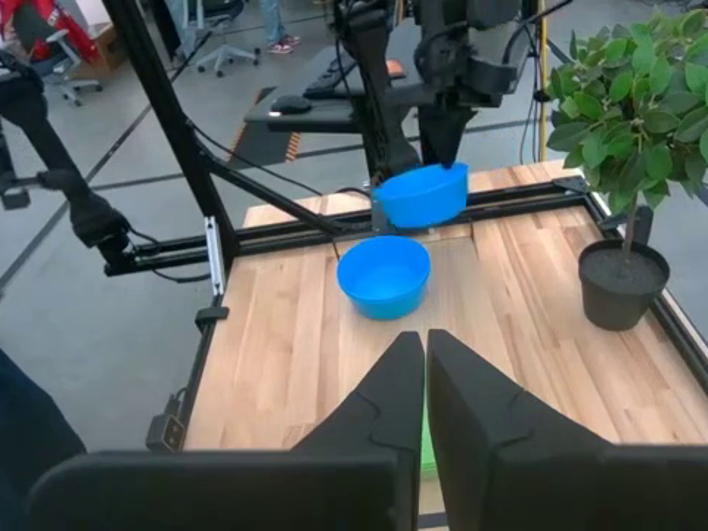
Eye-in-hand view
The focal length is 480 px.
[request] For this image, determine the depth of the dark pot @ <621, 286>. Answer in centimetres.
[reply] About 67.1 centimetres from the camera.
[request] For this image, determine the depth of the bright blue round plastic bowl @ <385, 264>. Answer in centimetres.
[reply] About 64.4 centimetres from the camera.
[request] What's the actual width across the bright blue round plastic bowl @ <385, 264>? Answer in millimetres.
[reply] Maybe 113 millimetres.
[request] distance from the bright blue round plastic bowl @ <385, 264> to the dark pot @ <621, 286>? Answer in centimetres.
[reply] Around 33.5 centimetres.
